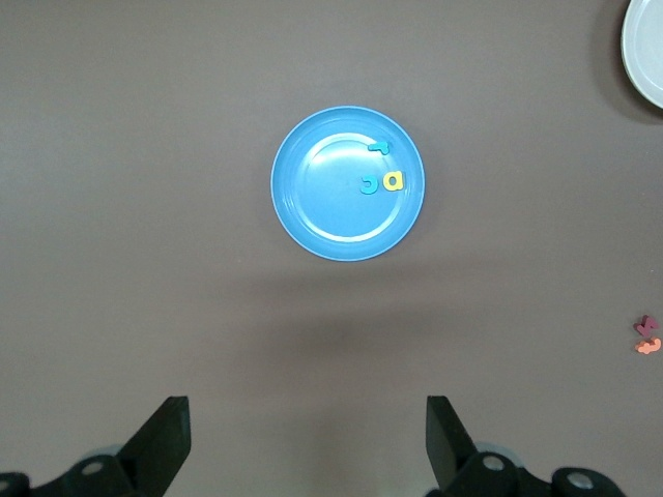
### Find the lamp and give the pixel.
can't see any lamp

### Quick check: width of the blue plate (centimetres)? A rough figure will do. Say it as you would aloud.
twenty centimetres

